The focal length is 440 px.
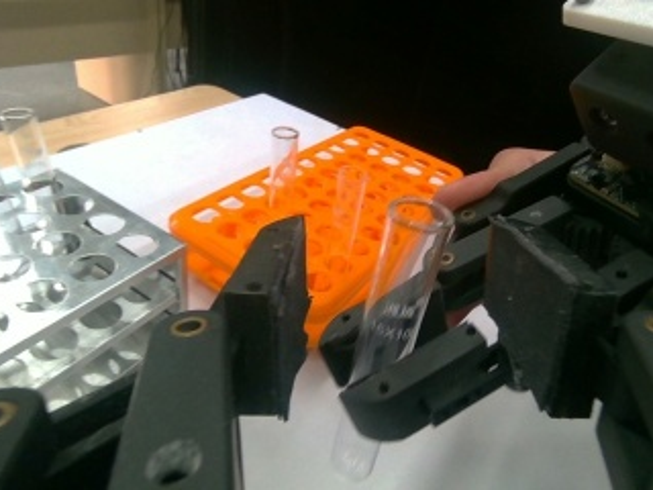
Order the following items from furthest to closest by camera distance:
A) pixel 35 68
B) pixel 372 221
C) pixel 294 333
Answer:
pixel 35 68
pixel 372 221
pixel 294 333

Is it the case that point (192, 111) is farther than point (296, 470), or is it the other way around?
point (192, 111)

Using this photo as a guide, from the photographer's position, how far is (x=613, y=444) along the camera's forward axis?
0.218 feet

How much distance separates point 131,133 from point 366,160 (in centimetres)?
24.6

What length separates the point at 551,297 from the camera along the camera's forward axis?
75mm

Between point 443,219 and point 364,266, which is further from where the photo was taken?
point 364,266

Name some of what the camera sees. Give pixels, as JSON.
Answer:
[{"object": "upright glass tube", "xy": [390, 307]}]

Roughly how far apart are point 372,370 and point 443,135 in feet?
3.623

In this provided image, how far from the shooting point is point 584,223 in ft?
0.452

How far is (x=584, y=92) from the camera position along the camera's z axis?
0.397ft

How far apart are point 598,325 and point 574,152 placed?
0.341 feet

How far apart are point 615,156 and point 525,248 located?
75mm

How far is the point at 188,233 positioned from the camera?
278 millimetres

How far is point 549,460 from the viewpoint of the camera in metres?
0.242

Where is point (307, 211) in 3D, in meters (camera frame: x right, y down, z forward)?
(-0.013, -0.024, 0.315)

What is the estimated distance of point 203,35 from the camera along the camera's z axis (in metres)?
1.355

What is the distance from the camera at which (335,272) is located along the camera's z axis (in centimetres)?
27.0

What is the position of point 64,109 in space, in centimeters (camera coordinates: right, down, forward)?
(-110.0, -57.2, 192.2)
